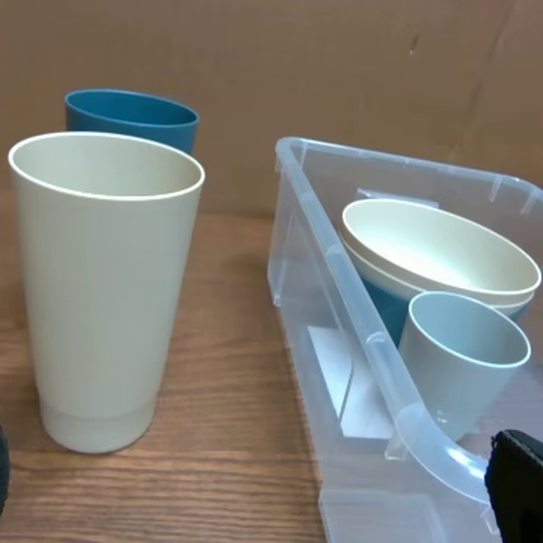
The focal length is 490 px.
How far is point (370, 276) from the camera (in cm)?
37.6
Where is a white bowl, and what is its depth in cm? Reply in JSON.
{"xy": [423, 243], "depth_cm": 47.3}
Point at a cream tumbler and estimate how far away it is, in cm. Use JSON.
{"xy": [91, 231], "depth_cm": 20.3}
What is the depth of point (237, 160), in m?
0.591
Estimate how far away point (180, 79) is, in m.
0.533
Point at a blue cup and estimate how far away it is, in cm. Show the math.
Pixel: (118, 106)
Edge pixels: (67, 104), (196, 129)
Span in pixels = √((196 − 67)² + (129 − 104)²) = 131 px
Actual span ≈ 8.7 cm
Distance = focal length × actual span / span in pixels = 490 × 8.7 / 131 = 32.5 cm
